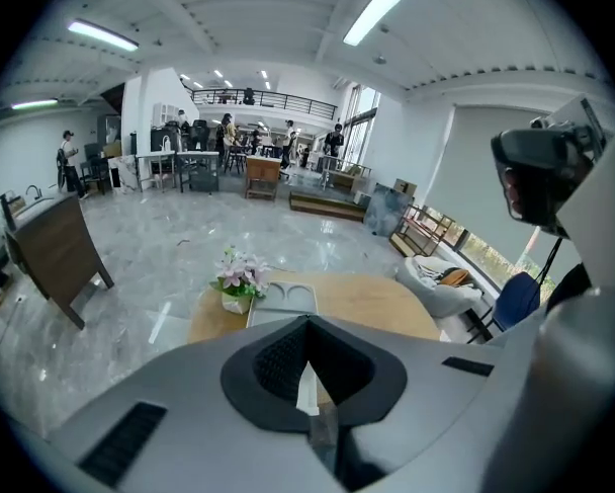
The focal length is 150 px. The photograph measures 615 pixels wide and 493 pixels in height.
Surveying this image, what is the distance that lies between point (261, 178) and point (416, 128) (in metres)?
3.158

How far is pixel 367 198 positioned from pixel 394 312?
3.027m

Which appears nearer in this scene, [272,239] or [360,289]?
[360,289]

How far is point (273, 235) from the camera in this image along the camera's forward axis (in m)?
1.876

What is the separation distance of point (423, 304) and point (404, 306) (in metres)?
0.782

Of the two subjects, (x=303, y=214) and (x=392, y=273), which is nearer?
(x=392, y=273)

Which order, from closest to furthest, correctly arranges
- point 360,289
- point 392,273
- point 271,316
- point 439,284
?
point 271,316 < point 360,289 < point 439,284 < point 392,273

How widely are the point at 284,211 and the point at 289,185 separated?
3.035ft

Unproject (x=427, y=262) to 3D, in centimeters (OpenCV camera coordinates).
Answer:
(148.7, 20.7, 161.2)

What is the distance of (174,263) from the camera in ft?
3.608

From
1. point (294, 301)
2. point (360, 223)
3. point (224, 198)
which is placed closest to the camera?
point (294, 301)

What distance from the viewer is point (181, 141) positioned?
8.462ft

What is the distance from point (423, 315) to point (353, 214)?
260.1 centimetres

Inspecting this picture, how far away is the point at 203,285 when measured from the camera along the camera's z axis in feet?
3.371

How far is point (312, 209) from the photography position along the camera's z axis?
2777 mm

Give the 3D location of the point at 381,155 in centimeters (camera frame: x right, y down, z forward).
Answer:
(183.1, -222.6, 319.0)

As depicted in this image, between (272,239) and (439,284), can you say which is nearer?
(439,284)

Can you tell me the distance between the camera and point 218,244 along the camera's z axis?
1.482 meters

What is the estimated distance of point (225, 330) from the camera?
1.357 ft

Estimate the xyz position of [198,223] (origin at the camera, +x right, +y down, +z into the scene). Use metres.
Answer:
(-1.411, -0.298, 1.713)

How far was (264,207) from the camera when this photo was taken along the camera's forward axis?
2.594 meters

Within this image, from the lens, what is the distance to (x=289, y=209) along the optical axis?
8.987 feet

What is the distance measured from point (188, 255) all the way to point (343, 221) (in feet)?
8.202
